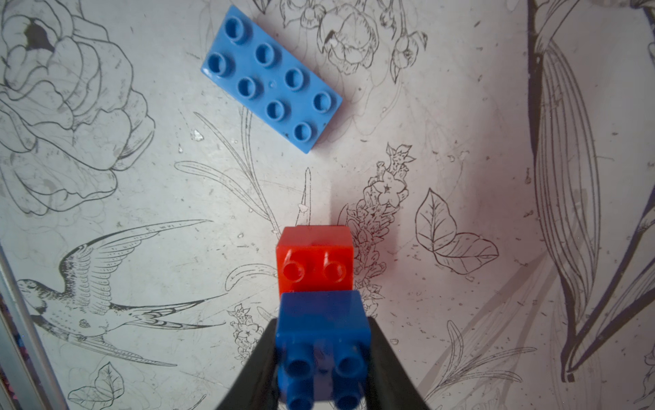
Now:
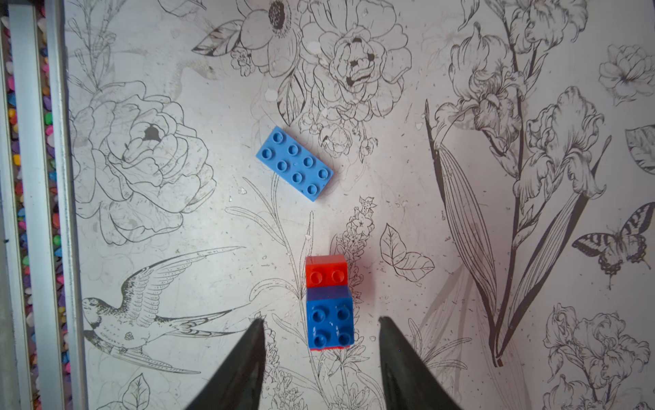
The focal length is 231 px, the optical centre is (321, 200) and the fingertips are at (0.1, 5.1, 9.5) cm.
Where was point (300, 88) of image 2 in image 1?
out of view
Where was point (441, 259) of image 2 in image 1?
[512, 244]
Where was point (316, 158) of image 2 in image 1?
[311, 72]
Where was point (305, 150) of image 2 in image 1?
[289, 57]
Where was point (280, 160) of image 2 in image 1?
[244, 77]
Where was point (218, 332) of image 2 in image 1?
[191, 325]
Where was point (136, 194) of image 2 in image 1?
[42, 142]
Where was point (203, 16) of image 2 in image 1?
out of view
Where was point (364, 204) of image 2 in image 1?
[395, 156]
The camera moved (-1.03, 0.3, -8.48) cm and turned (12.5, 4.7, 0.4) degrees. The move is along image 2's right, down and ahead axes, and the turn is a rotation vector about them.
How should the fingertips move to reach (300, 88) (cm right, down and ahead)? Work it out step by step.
Same point in image 1: out of view, so can't triangulate
Depth by eye: about 21.6 cm
Right of the camera: about -2.0 cm
Down from the camera: about -9.8 cm
From the fingertips = (right, down, depth) - fingertips = (-2.0, -9.8, 21.6) - (0.1, 5.1, 9.5) = (-2.1, -14.9, 12.1) cm
Is that point where the fingertips would close? no
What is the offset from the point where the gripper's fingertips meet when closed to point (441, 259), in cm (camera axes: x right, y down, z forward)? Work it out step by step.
Same point in image 1: (512, 244)
Lens distortion: small
With the camera's turn undone = (512, 244) rotated by (-12.5, -4.7, -0.4) degrees = (494, 293)
Parallax in x = 494 - 441 = 53 px
Pixels from centre = 494 - 321 = 173 px
Depth = (focal length * move right - pixels from centre * move ahead) / parallax = (231 * (-1.03) - 173 * (-8.48)) / 53 = (-237.93 - (-1467.04)) / 53 = 1229.11 / 53 = 23.2 cm
Right of the camera: about 12.1 cm
Down from the camera: about 5.5 cm
From the fingertips = (right, down, depth) - fingertips = (12.1, 5.5, 23.2) - (0.1, 5.1, 9.5) = (12.0, 0.4, 13.7) cm
Is that point where the fingertips would close? no
